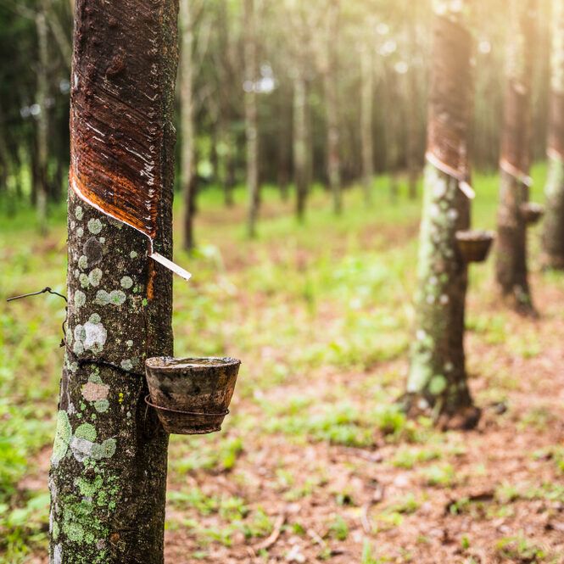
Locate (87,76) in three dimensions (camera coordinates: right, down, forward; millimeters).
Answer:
(-665, -702, 1874)

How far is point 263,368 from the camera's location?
253 inches

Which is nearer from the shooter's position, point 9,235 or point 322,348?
point 322,348

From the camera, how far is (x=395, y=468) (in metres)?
4.19

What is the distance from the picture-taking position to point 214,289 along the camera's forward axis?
8.52 meters

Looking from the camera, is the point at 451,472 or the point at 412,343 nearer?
the point at 451,472

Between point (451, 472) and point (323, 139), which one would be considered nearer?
point (451, 472)

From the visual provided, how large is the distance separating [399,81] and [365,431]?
35172 mm

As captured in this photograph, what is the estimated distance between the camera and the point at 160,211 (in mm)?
1984

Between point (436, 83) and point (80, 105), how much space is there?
3627 mm

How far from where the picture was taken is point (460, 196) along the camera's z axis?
15.2 feet

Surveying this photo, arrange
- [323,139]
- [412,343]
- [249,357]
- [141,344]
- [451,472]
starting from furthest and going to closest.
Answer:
[323,139] → [249,357] → [412,343] → [451,472] → [141,344]

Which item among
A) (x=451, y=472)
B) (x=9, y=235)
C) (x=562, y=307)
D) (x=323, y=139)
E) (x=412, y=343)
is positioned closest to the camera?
(x=451, y=472)

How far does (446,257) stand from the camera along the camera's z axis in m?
4.65

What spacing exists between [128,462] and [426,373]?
11.2ft

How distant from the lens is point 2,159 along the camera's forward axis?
2355 cm

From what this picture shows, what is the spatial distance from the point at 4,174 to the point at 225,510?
76.1 ft

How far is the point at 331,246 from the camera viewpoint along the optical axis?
1296cm

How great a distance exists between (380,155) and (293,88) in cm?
1016

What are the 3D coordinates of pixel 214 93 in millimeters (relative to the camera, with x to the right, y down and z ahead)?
(-3305, -9288, 27016)

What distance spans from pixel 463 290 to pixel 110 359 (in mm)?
3556

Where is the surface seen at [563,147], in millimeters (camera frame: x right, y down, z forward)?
(4816, -2292, 9367)

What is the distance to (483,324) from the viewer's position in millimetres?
7191
